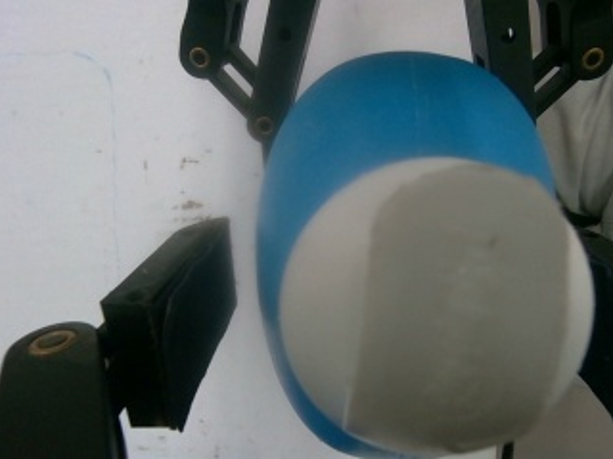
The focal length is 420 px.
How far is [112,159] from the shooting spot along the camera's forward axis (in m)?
0.336

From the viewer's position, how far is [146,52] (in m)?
0.327

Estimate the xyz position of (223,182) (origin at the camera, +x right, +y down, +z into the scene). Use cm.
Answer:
(-6.3, -3.6, 32.4)

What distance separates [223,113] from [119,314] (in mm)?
259

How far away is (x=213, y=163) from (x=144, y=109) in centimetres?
6.8

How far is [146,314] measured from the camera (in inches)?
3.32

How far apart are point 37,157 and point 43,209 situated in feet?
0.134

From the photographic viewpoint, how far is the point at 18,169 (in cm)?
34.7

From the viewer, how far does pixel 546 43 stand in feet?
0.284

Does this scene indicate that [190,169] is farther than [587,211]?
No

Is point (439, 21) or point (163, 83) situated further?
point (163, 83)

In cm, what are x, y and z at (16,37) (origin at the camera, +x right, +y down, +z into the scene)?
(-22.4, -14.9, 34.0)

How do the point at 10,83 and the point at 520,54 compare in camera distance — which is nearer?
the point at 520,54

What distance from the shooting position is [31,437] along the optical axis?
0.208 feet

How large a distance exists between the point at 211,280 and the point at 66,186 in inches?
11.23

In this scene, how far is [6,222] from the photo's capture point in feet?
1.155

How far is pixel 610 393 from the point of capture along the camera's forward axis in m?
0.087
